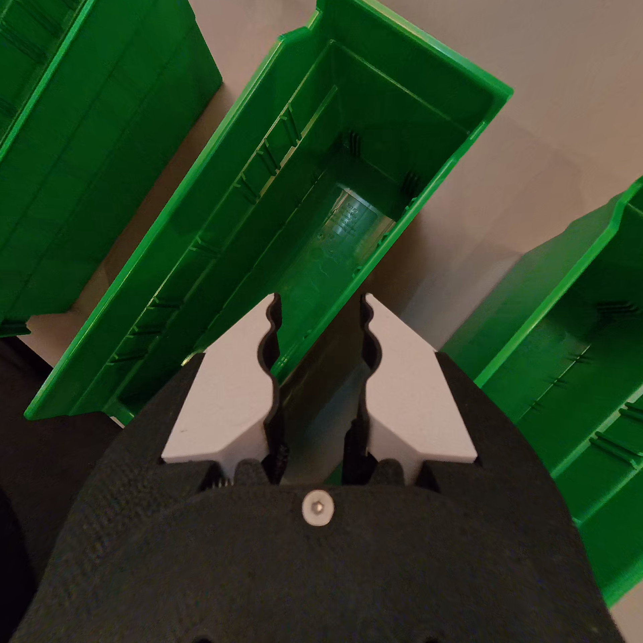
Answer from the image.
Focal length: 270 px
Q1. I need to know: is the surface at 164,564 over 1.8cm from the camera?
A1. Yes

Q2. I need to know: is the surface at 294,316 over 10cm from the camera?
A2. Yes

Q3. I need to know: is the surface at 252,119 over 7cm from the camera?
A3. Yes

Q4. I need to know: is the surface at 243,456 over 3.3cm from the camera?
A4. Yes

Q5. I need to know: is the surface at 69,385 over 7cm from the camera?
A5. Yes

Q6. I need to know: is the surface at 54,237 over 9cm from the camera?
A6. Yes

